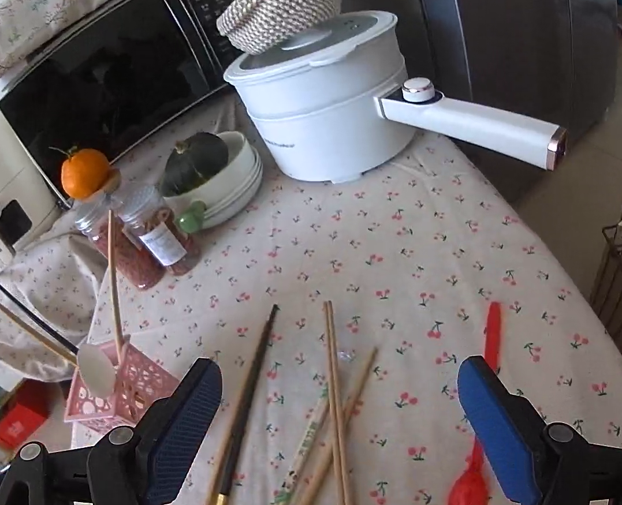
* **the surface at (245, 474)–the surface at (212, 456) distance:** 4.1 centimetres.
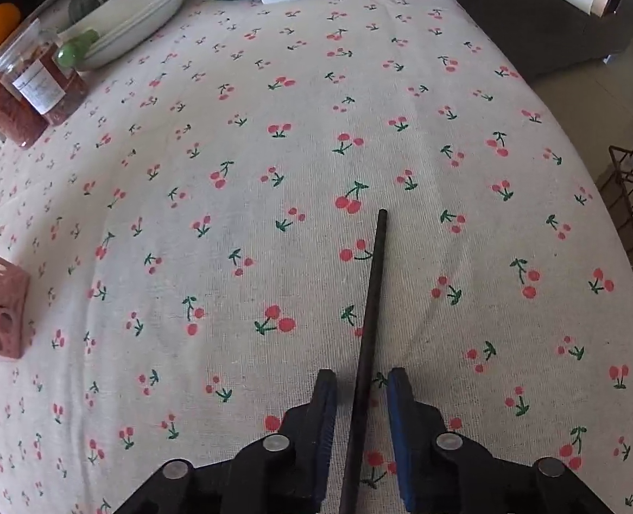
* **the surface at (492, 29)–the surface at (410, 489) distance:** 57.7 centimetres.
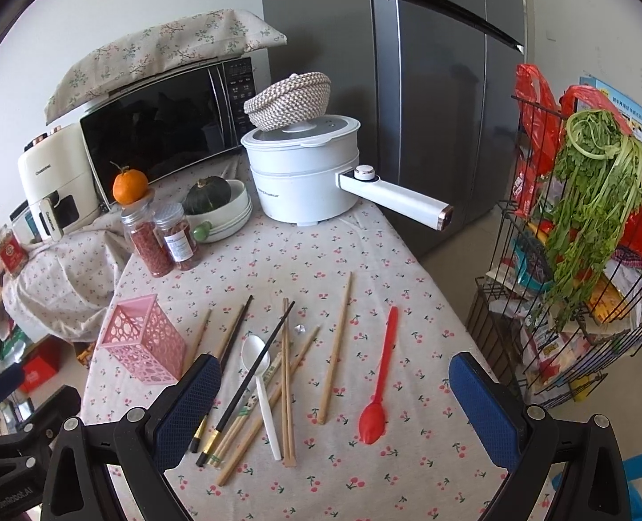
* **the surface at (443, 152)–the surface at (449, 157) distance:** 4.2 centimetres.
